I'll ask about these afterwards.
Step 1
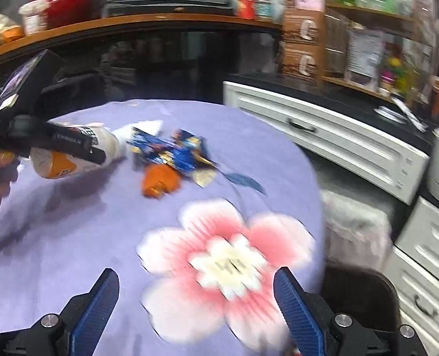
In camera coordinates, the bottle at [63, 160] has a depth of 22.2 centimeters.
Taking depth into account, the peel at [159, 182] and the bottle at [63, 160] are 11.3 centimeters apart.
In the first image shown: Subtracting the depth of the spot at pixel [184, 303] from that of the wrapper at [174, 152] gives 13.0 centimeters.
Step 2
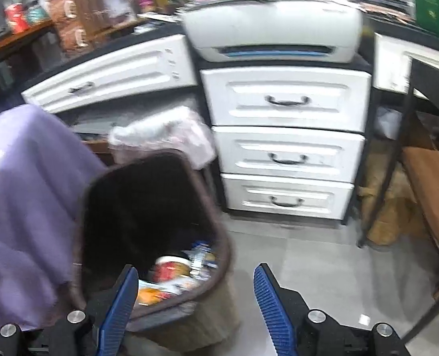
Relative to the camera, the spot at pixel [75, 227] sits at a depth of 32.8 centimeters.
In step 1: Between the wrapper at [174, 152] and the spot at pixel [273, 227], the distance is 14.5 centimeters.
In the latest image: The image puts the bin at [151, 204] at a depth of 50.1 centimeters.
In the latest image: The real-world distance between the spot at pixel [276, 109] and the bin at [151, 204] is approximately 39.8 centimeters.
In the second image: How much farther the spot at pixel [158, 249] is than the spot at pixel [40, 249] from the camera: 33.8 centimeters.
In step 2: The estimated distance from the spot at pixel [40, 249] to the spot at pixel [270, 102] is 58.5 centimeters.
